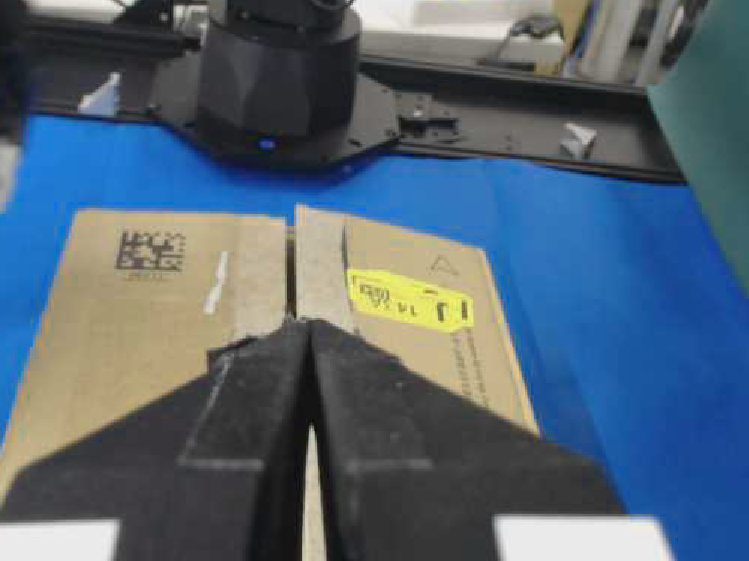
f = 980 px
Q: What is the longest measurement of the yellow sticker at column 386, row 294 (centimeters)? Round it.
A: I'd guess 6 cm.
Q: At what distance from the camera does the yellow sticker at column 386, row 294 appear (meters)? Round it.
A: Depth: 0.45 m.
